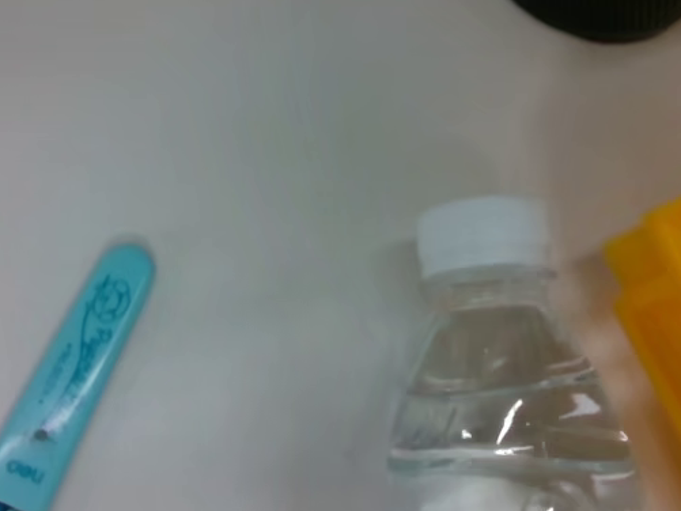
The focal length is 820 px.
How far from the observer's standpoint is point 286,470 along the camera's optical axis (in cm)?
21.1

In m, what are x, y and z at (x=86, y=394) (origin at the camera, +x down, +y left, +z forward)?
(0.034, 0.062, 0.201)

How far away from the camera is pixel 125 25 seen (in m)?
0.23

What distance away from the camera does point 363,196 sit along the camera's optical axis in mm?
230

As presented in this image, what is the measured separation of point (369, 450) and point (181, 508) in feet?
0.16

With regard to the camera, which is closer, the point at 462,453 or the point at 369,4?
the point at 462,453

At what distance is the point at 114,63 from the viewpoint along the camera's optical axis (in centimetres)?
22.6

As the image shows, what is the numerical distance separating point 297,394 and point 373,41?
0.10 m

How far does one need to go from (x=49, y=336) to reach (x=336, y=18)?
11.9cm

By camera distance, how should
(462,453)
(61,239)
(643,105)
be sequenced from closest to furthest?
(462,453) → (61,239) → (643,105)

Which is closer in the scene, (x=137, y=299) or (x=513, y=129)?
(x=137, y=299)

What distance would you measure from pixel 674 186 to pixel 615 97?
32mm

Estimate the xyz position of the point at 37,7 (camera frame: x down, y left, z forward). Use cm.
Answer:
(-6.8, 8.3, 22.5)

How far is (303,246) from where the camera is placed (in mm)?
224

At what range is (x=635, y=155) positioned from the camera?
24.8 centimetres

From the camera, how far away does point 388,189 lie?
0.23 metres

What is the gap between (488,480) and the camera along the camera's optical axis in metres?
0.18

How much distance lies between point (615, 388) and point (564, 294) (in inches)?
1.14

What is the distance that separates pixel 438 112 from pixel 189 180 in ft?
0.24

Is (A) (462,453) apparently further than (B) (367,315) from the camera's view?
No

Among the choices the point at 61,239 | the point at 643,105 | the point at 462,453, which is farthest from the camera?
the point at 643,105

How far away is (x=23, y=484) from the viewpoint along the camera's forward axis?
19.4 cm

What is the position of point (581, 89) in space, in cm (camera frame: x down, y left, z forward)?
(-5.0, -7.2, 24.9)
